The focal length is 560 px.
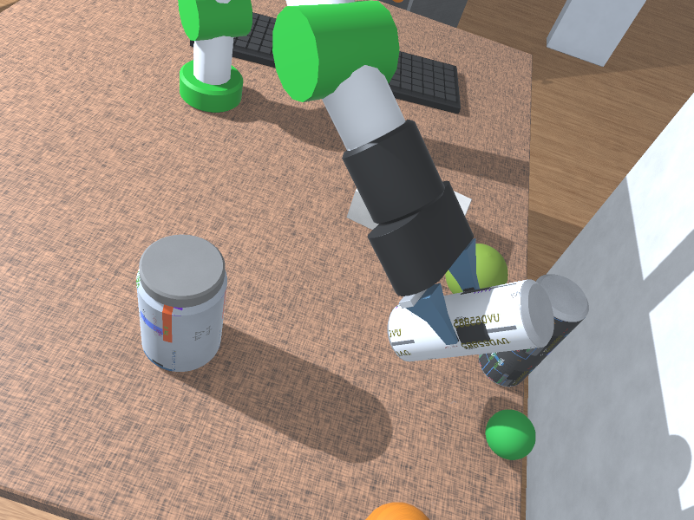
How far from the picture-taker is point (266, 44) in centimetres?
87.5

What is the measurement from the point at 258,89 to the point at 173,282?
1.555 feet

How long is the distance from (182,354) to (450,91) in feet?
2.100

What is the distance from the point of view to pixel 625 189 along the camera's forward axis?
4.094ft

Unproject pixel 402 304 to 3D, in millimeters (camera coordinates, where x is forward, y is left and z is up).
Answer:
(416, -42, -33)

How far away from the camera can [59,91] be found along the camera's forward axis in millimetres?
722

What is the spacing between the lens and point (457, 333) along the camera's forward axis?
448mm

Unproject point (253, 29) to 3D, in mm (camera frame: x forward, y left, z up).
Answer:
(900, 151, 372)

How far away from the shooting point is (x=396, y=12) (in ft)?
3.571

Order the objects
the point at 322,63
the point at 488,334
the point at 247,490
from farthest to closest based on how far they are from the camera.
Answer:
the point at 247,490, the point at 488,334, the point at 322,63

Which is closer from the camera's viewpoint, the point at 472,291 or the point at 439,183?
the point at 439,183

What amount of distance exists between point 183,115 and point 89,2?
301mm

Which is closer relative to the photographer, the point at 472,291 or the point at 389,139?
the point at 389,139

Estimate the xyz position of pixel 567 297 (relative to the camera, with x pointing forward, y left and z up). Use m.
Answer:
(0.504, -0.200, -0.034)

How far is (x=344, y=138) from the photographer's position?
0.421 metres

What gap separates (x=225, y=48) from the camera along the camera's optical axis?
71.5cm

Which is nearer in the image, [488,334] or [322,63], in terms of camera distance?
[322,63]

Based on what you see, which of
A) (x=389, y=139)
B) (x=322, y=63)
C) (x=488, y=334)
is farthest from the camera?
(x=488, y=334)

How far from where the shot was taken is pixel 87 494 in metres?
0.435

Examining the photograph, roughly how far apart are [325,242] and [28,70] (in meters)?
0.461

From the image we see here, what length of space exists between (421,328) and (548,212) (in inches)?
60.79

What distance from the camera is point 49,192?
0.614m

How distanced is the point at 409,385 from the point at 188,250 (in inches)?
10.15
